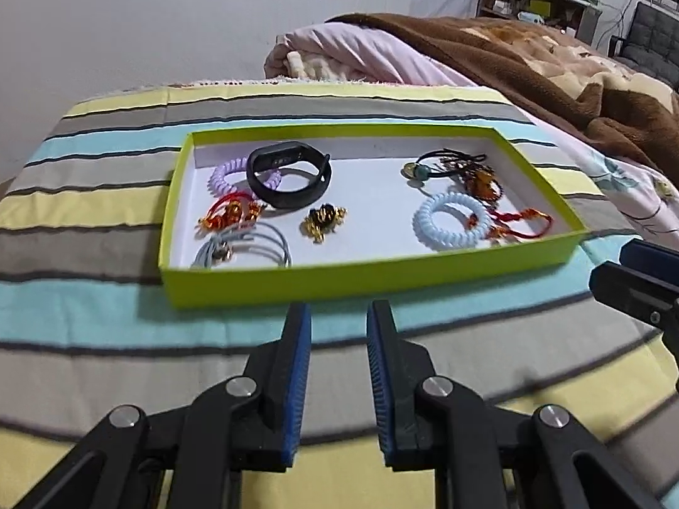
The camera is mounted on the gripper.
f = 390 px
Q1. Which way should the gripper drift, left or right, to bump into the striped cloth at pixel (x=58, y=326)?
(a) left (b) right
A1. a

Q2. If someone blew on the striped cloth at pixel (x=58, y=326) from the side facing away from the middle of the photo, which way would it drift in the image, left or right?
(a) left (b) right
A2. b

